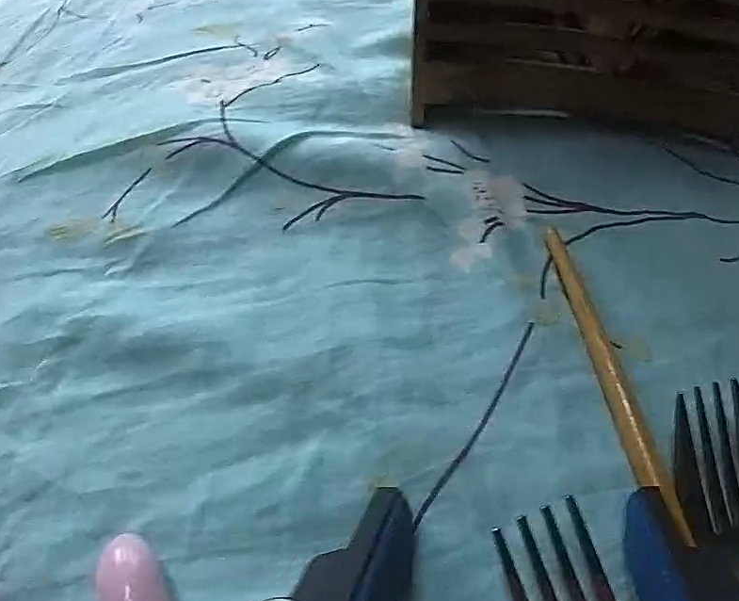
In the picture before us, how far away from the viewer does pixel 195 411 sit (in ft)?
0.463

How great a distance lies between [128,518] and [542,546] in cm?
9.8

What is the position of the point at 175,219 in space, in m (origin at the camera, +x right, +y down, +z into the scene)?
(-0.064, -0.026, 0.180)

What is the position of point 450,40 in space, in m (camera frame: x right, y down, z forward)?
(0.023, -0.089, 0.182)

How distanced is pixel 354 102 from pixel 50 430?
0.503 ft

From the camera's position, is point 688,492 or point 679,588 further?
point 688,492

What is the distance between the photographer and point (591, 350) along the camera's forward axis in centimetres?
14.3

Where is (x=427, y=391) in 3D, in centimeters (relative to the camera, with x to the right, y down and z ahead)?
(1.4, 2.2, 14.1)

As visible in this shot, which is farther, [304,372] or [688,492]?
[304,372]

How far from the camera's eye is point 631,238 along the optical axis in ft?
0.555

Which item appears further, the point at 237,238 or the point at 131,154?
the point at 131,154

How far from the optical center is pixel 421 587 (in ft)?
0.371

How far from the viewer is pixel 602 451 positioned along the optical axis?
127 mm

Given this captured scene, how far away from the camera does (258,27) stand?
259mm

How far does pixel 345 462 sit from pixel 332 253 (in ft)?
0.205

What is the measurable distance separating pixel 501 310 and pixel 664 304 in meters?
0.050

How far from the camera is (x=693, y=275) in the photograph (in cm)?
16.1

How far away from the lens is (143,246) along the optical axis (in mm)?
175

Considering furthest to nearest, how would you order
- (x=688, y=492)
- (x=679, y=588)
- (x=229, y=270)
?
(x=229, y=270)
(x=688, y=492)
(x=679, y=588)

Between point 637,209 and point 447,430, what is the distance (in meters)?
0.103

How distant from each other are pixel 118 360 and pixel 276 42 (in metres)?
0.166

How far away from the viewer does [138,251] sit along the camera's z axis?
0.173 meters

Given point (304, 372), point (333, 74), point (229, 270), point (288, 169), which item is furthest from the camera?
point (333, 74)
